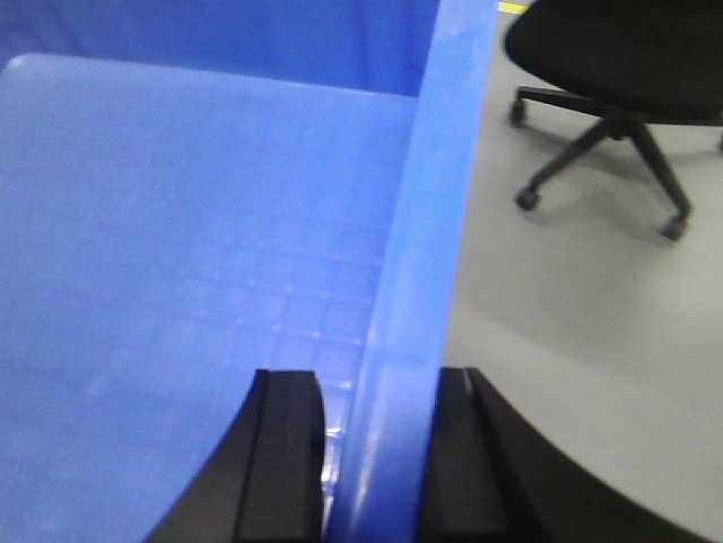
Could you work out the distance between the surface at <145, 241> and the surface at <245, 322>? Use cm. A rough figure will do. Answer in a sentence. The vector from the surface at <145, 241> to the surface at <245, 322> has a length of 8 cm.
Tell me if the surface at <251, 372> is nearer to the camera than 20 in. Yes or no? Yes.
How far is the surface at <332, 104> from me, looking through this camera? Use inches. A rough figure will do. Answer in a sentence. Seen from the camera, the surface at <332, 104> lies at a depth of 13 in.
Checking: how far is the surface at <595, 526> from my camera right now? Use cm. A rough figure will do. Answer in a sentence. The distance between the lens and the surface at <595, 526> is 6 cm.
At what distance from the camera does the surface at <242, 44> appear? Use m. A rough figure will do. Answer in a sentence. The z-distance from the camera to the surface at <242, 44> is 0.32 m.
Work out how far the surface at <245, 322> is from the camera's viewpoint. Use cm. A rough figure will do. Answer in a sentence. The range from the camera to the surface at <245, 322> is 27 cm.
